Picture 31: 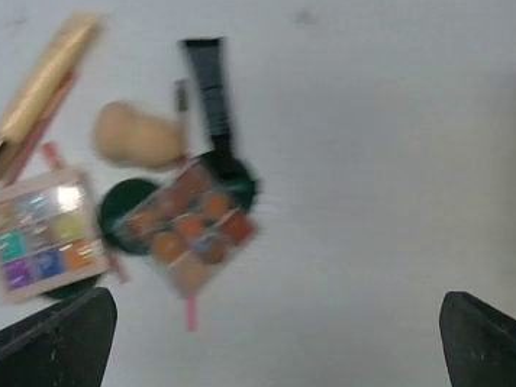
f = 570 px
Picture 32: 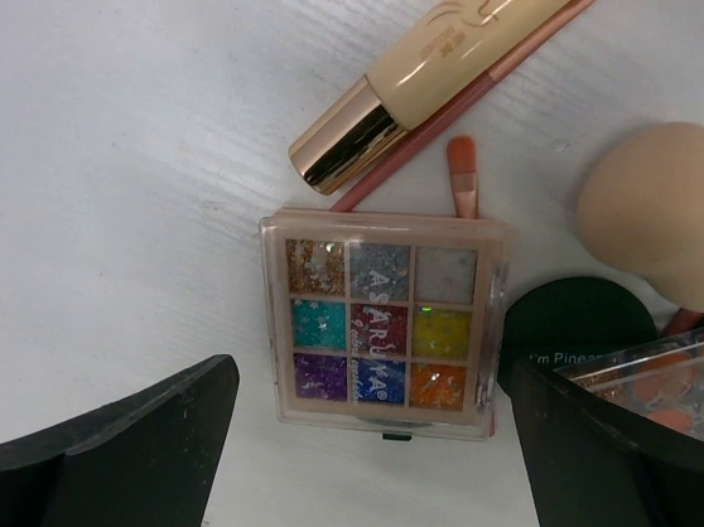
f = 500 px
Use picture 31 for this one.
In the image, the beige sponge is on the left.
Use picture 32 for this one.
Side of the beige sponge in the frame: right.
